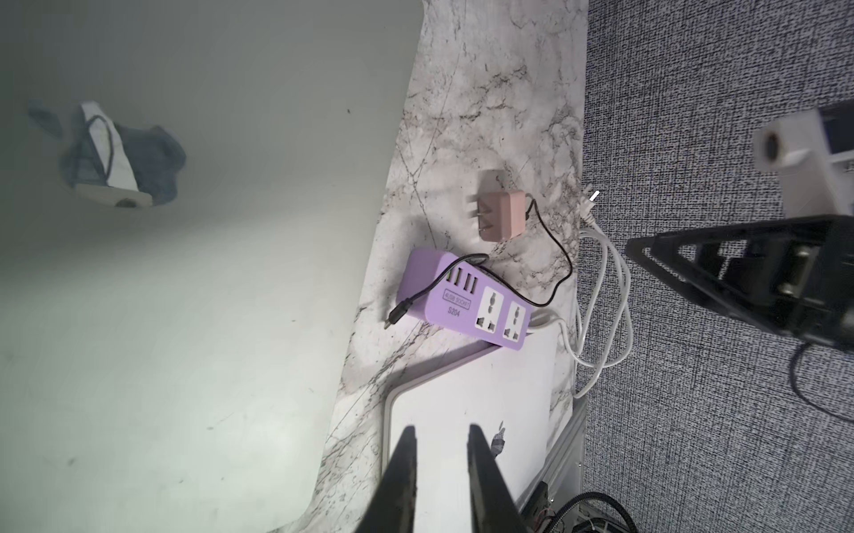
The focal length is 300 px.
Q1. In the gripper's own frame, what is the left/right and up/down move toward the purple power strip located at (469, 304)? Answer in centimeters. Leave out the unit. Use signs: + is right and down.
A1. [2.7, 3.7]

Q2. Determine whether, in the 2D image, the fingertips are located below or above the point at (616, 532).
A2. above

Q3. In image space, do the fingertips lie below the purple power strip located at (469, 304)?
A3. yes

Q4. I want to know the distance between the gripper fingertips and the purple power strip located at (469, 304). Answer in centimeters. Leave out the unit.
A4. 14.0

